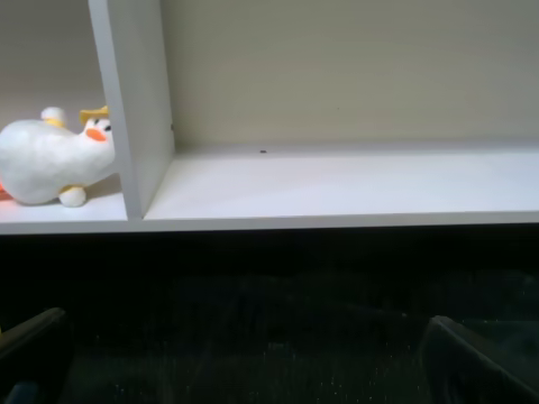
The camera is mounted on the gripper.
Operator: To blur out the white plush duck for privacy, which half of the image should I blur, left or right?
Robot: Left.
Operator: Does moving the white plush duck to the image centre require decreasing its x-coordinate?
Robot: No.
